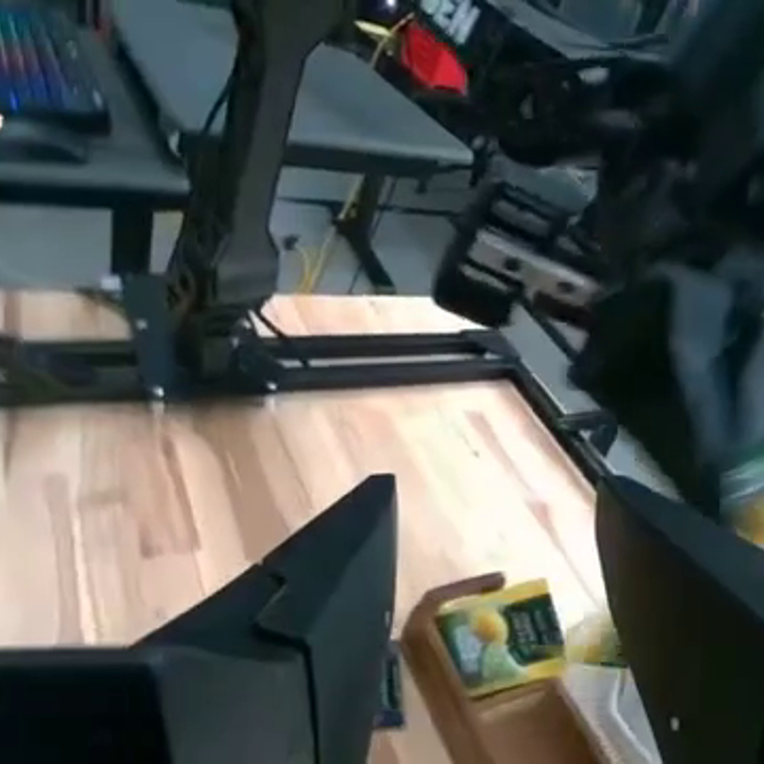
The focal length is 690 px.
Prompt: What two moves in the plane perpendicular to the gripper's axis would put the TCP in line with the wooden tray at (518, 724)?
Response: Right by 4.1 centimeters; down by 34.1 centimeters

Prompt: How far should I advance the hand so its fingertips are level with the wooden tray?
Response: ~27.4 centimeters

